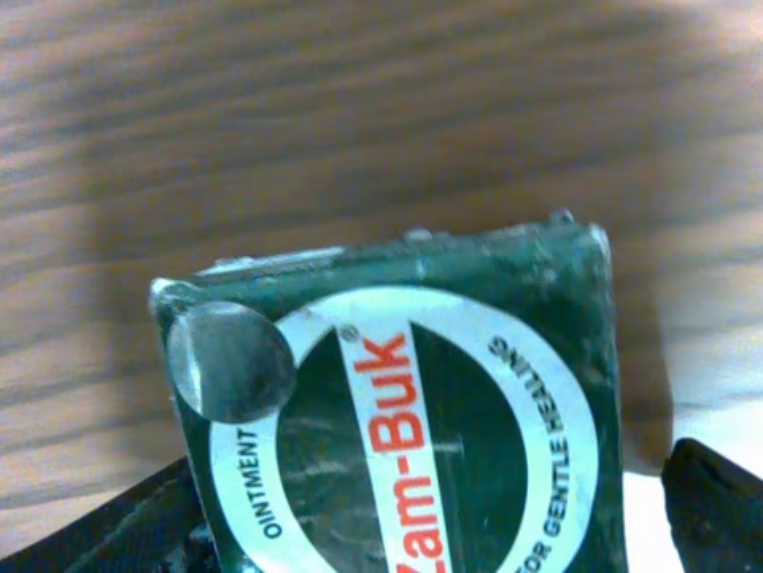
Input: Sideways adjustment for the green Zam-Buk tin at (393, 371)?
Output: Left by 0.6 cm.
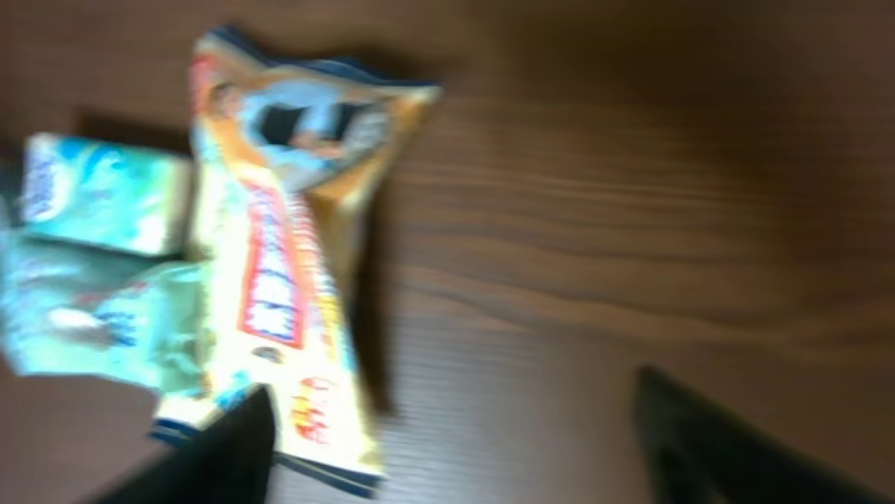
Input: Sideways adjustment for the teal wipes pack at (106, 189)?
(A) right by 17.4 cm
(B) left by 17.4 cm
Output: (B) left by 17.4 cm
